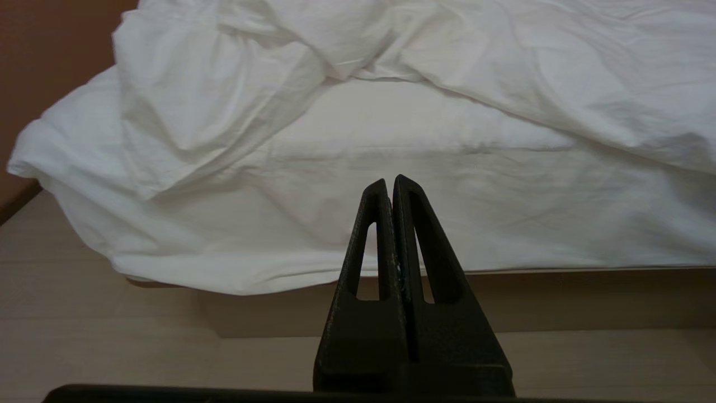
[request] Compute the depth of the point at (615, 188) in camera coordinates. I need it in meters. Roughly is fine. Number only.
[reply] 0.51
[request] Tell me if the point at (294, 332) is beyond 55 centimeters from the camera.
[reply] yes
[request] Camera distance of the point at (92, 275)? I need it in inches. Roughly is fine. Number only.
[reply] 40
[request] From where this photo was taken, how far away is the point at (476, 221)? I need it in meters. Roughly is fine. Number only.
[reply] 0.54
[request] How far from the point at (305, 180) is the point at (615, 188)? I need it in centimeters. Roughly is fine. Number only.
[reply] 43
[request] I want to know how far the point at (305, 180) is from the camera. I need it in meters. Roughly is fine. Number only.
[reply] 0.51
